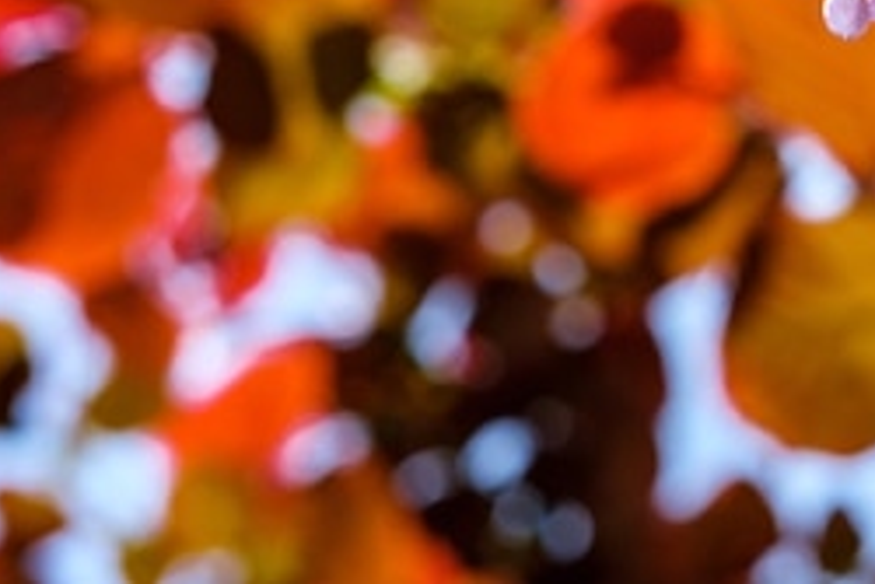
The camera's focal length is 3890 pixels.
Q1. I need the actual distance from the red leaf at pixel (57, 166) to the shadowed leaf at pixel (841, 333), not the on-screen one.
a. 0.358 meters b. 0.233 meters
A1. b. 0.233 meters

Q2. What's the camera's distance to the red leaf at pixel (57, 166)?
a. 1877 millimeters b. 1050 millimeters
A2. b. 1050 millimeters

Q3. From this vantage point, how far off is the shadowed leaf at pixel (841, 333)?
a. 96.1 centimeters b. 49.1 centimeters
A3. a. 96.1 centimeters

